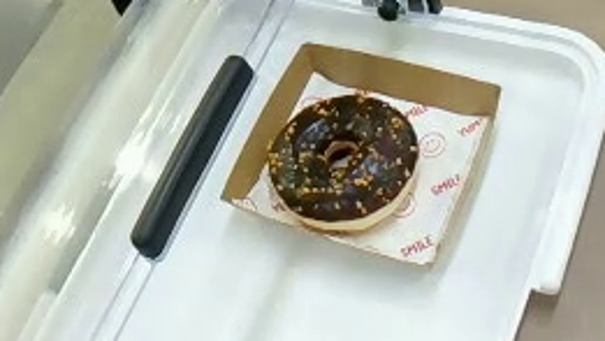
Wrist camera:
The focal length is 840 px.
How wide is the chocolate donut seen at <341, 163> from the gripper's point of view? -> Probably around 9.3 centimeters.
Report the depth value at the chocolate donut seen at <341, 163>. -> The depth is 51.2 centimeters.
